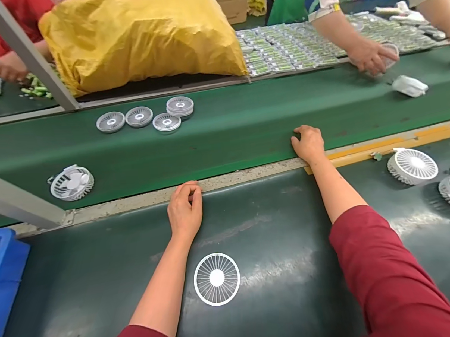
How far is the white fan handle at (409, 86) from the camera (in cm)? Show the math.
Edge pixels: (393, 81), (425, 93)
True size ≈ 11.5 cm
Size in the image = √((425 − 393)² + (93 − 81)²) = 34 px
Focal length ≈ 190 px
Distance from the camera = focal length × true size / size in the image = 190 × 11.5 / 34 = 64.3 cm
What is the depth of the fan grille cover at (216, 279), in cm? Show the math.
Edge pixels: (216, 252), (216, 306)
True size ≈ 10.9 cm
Size in the image = 306 − 252 = 54 px
Distance from the camera = focal length × true size / size in the image = 190 × 10.9 / 54 = 38.4 cm
